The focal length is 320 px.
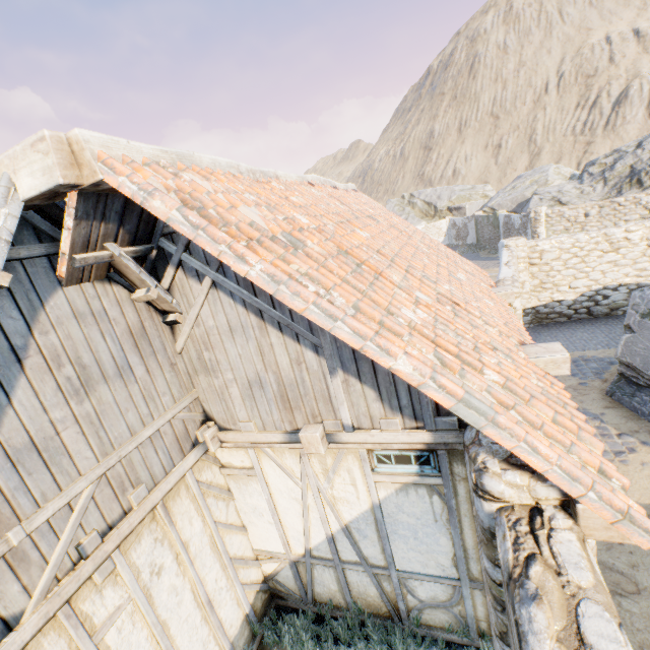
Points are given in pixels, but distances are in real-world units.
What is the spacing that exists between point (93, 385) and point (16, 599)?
1.45m

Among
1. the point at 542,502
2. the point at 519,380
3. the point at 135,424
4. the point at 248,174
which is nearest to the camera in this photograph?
the point at 542,502

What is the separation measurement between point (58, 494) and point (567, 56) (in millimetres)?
84159

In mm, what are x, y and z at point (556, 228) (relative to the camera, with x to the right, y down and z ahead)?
(13897, -5834, 19547)

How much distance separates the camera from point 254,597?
4.56m

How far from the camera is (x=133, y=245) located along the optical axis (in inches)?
120

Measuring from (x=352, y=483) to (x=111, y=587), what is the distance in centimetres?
240

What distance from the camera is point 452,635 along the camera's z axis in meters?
3.92

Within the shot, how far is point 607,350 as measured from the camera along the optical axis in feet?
30.0

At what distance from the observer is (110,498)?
9.11ft

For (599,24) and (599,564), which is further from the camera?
(599,24)

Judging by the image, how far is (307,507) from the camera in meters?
3.99

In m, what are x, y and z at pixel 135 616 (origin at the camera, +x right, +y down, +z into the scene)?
(-1.77, 2.72, 3.03)

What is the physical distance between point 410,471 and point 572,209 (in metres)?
22.0

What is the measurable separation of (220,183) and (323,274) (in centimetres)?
139

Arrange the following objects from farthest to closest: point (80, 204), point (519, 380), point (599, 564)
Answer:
point (599, 564) > point (519, 380) > point (80, 204)

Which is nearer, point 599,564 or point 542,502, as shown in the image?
point 542,502

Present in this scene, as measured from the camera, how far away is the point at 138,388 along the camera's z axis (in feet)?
10.3

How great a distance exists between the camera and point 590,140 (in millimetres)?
43875

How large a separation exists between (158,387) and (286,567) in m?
3.24

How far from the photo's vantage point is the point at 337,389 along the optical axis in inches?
123

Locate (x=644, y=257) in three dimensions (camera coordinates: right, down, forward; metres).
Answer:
(10.15, -2.15, 10.33)
